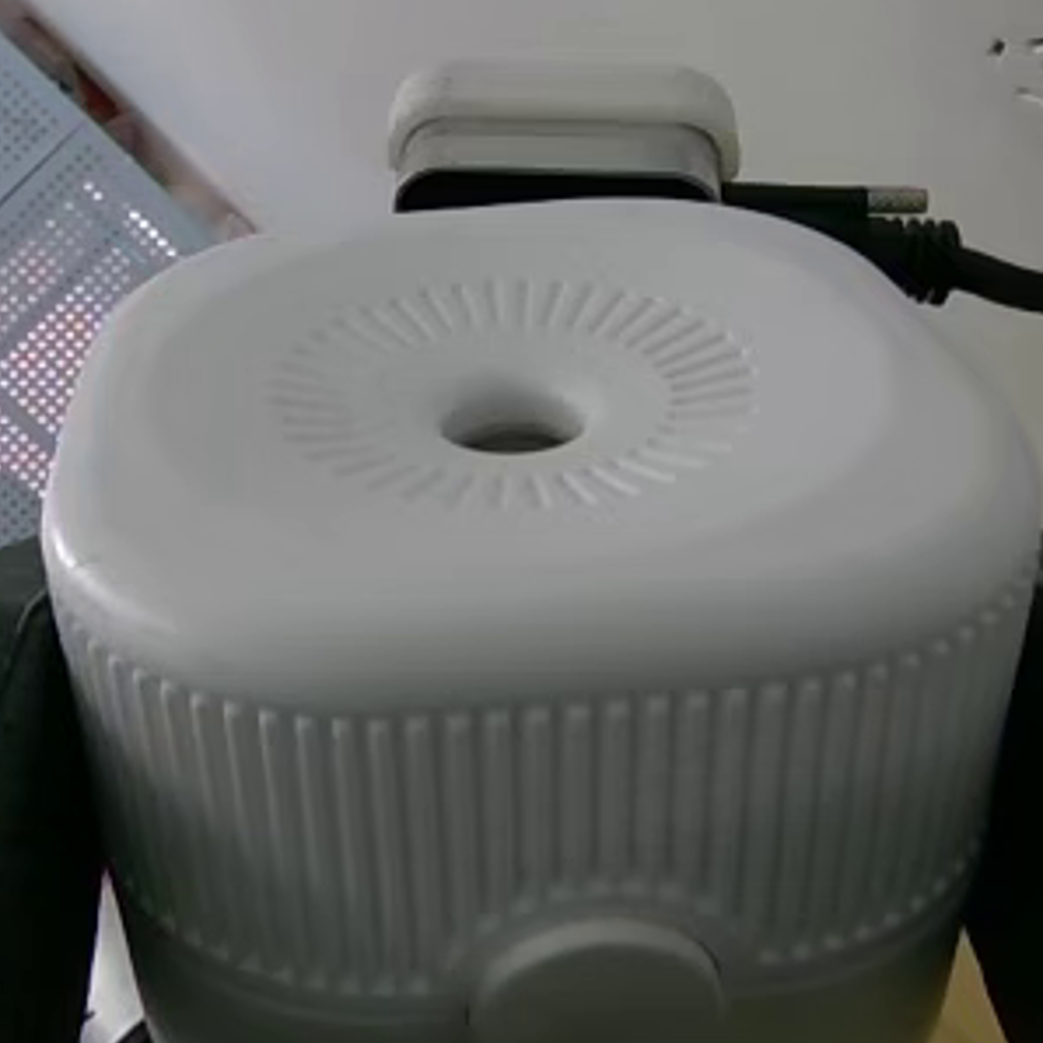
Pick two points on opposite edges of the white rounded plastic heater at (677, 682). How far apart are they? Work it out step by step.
Physical span ≈ 4.9 cm
Opposite edges: (90, 740), (1017, 650)
Span in the image = √((1017 − 90)² + (740 − 650)²) = 931 px
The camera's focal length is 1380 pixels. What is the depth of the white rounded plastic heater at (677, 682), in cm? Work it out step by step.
Distance = focal length × physical span / span in the image = 1380 × 4.9 / 931 = 7.3 cm
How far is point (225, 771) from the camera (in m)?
0.069
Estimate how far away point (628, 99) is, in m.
0.146
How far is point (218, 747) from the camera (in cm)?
6.9
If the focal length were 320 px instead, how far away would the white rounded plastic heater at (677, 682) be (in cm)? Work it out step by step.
Distance = focal length × physical span / span in the image = 320 × 4.9 / 931 = 1.7 cm
